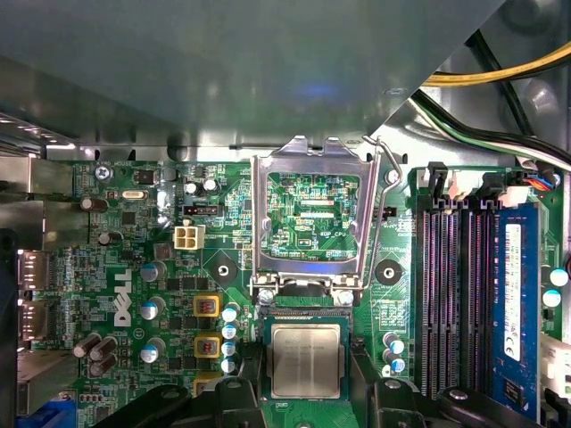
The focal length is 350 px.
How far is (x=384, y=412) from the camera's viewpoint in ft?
0.298

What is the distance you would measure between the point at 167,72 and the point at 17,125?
0.281 feet

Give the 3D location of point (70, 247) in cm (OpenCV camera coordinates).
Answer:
(-10.0, 1.4, 16.2)

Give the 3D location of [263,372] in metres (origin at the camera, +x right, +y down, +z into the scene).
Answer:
(-0.009, 0.062, 0.142)

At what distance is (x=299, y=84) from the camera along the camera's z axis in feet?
0.296

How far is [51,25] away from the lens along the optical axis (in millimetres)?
64

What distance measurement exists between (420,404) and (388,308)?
6.3 cm

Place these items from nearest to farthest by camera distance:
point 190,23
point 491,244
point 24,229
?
point 190,23 → point 24,229 → point 491,244

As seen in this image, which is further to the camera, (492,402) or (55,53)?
(492,402)

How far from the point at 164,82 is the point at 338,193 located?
0.093 m

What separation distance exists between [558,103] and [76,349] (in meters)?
0.251

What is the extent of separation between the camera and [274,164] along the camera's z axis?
0.455ft

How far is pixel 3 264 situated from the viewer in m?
0.105

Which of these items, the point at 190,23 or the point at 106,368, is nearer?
the point at 190,23

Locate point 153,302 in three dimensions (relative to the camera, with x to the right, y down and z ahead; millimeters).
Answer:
(-59, 37, 156)

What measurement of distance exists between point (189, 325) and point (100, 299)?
0.043m

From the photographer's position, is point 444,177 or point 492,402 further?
point 444,177

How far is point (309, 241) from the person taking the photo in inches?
6.34

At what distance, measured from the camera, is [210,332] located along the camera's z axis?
0.159 metres

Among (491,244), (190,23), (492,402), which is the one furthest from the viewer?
(491,244)

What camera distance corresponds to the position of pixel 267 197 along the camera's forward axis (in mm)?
160

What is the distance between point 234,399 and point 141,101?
0.091 metres

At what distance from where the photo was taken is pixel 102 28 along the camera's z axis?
6.5 centimetres
